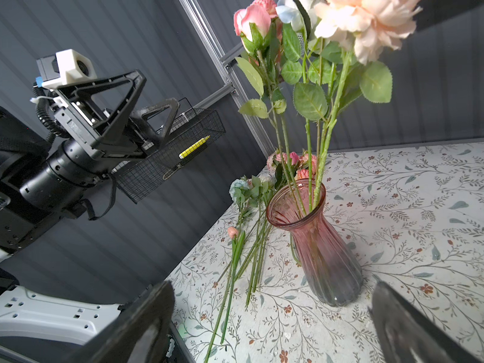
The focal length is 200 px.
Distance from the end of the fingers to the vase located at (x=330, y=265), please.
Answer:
around 0.267 m
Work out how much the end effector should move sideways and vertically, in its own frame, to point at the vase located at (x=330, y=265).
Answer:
right: 0.096 m / down: 0.180 m
